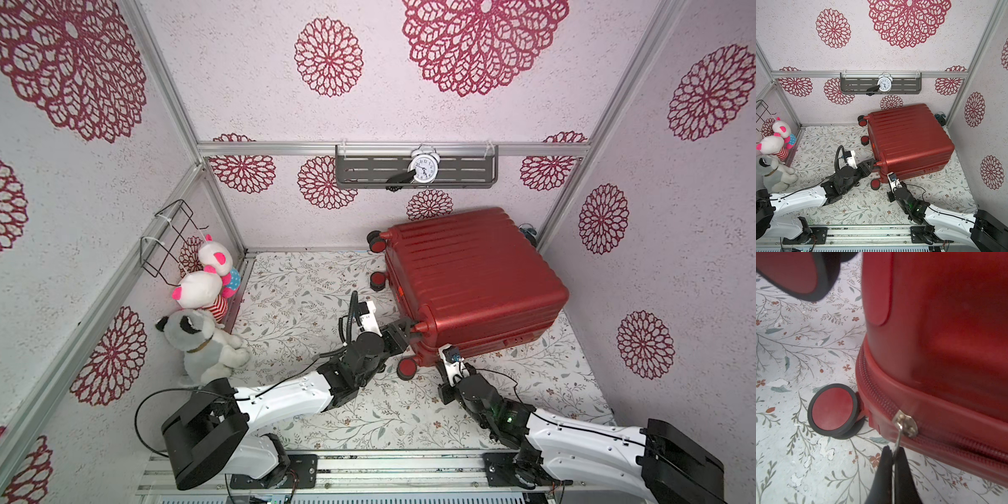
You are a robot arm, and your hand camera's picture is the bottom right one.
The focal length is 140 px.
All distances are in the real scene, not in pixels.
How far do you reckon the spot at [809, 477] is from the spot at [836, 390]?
They're about 9.6 cm apart.
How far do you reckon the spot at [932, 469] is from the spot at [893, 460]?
They're about 11.5 cm apart.
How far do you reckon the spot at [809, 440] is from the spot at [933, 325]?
They're about 20.3 cm apart.
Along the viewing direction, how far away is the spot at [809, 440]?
Close to 19.2 cm.
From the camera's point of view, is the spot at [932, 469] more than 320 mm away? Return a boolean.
False
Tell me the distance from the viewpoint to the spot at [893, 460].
Depth: 8.6 cm.
